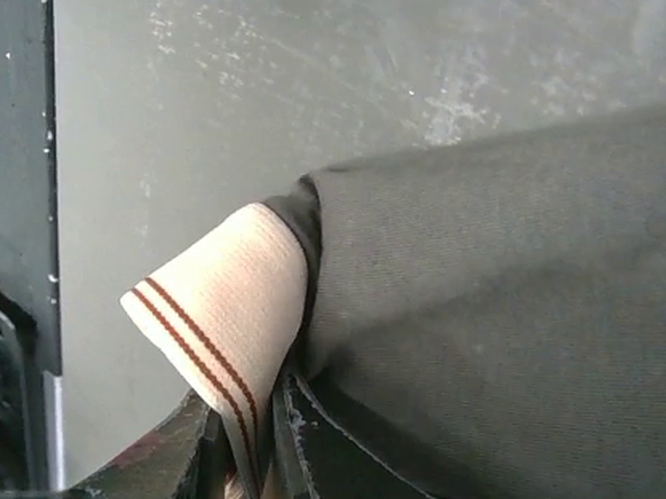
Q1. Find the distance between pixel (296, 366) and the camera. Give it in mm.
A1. Roughly 139 mm.

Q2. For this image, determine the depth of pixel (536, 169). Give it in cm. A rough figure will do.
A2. Roughly 11 cm.

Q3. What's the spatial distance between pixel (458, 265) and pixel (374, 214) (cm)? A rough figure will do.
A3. Roughly 2 cm.

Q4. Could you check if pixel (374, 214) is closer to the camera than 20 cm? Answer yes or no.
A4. Yes.

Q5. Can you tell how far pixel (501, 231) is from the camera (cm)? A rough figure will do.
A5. Roughly 11 cm.

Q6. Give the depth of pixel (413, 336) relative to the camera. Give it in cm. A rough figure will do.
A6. Roughly 13 cm.

